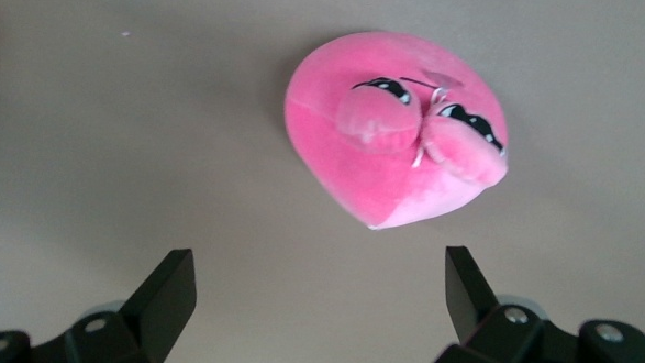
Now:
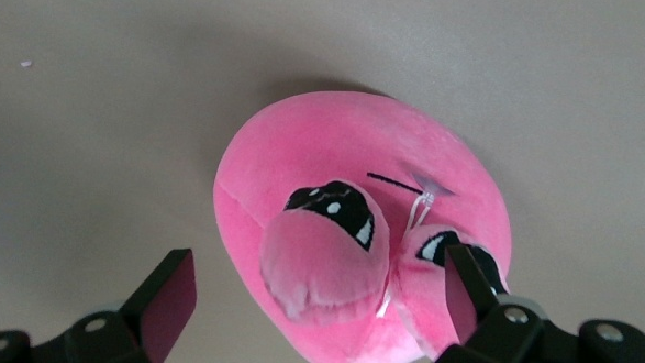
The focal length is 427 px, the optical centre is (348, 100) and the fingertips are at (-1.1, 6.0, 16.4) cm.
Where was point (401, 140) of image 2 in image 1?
[421, 57]
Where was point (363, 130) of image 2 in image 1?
[394, 51]
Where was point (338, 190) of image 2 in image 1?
[385, 79]
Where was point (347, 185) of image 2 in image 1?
[389, 78]
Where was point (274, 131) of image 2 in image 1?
[329, 57]
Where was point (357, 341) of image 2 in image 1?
[401, 186]
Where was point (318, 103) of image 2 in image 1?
[359, 38]
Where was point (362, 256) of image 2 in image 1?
[405, 108]
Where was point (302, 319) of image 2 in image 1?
[373, 141]
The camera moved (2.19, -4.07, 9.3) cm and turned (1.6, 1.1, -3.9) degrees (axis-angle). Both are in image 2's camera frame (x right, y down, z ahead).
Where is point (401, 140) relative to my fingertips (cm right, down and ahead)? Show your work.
Same point in image 1: (421, 57)
Lens distortion: small
Corrected for the turn = (421, 57) rotated by (-1.6, -1.1, 3.9) degrees = (415, 74)
Shift in y = 74 − 140 = -66 px
Pixels from centre = 74 − 100 = -26 px
Depth = (focal length × move down − pixels from centre × move ahead) ÷ shift = (427 × (-4.07) − (-26) × 9.3) ÷ (-66) = (-1737.89 − (-241.8)) ÷ (-66) = -1496.09 ÷ (-66) = 22.7 cm
Right of the camera = (x − centre x) × depth ÷ focal length = (401 − 348) × 22.7 ÷ 427 = 2.8 cm
Down from the camera = (y − centre y) × depth ÷ focal length = (140 − 100) × 22.7 ÷ 427 = 2.1 cm
Offset = (right, down, depth) − fingertips = (2.8, 2.1, 22.7) − (-1.1, 6.0, 16.4) = (3.9, -3.9, 6.3) cm
Between the fingers? no
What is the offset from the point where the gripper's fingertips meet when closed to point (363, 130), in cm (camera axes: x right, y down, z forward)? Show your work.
Same point in image 1: (394, 51)
Lens distortion: small
Corrected for the turn = (394, 51) rotated by (-1.6, -1.1, 3.9) degrees = (388, 66)
Shift in y = 66 − 130 = -64 px
Pixels from centre = 66 − 100 = -34 px
Depth = (focal length × move down − pixels from centre × move ahead) ÷ shift = (427 × (-4.07) − (-34) × 9.3) ÷ (-64) = (-1737.89 − (-316.2)) ÷ (-64) = -1421.69 ÷ (-64) = 22.2 cm
Right of the camera = (x − centre x) × depth ÷ focal length = (363 − 348) × 22.2 ÷ 427 = 0.8 cm
Down from the camera = (y − centre y) × depth ÷ focal length = (130 − 100) × 22.2 ÷ 427 = 1.6 cm
Offset = (right, down, depth) − fingertips = (0.8, 1.6, 22.2) − (-1.1, 6.0, 16.4) = (1.9, -4.4, 5.8) cm
Between the fingers? no
